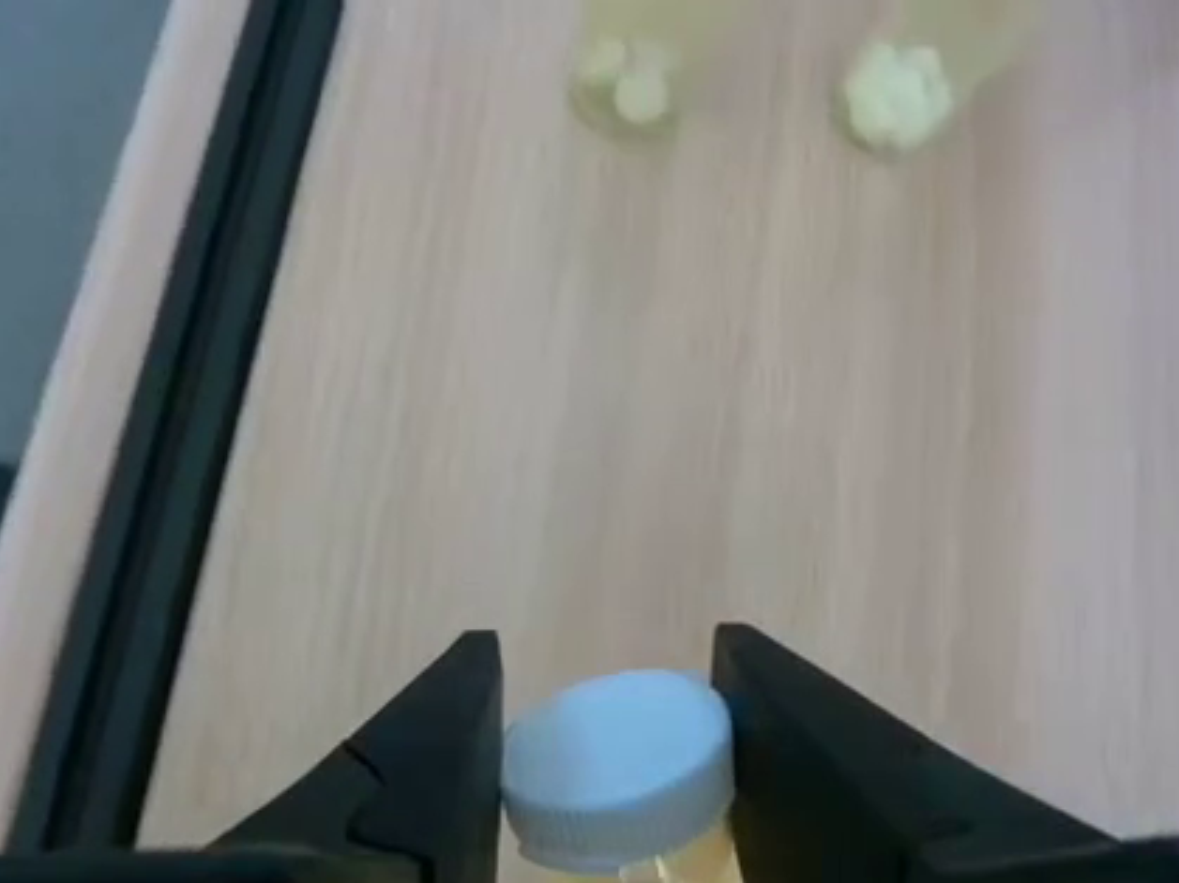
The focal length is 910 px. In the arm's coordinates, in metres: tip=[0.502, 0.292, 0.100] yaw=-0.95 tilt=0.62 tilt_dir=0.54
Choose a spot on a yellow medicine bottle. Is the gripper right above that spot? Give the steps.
Yellow medicine bottle: pixel (623, 774)
Going straight down, the gripper lands at: (599, 674)
Error right in the image ≈ -0.001 m
Error up in the image ≈ -0.012 m
Image right, in the arm's axes = (cos(yaw), sin(yaw)) = (cos(-0.95), sin(-0.95)) = (0.582, -0.813)
Image up, in the arm's axes = (-sin(yaw), cos(yaw)) = (0.813, 0.582)
Move = error right × image right + error up × image up = -0.001 × (0.582, -0.813) + (-0.012) × (0.813, 0.582) = (-0.010, -0.006) m
New position = tip + move = (0.502, 0.292) + (-0.010, -0.006) = (0.492, 0.286) m
Length of the move = √((-0.010)² + (-0.006)²) = 0.012 m
Lined up (within 0.02 m)? 0.012 < 0.02, so yes
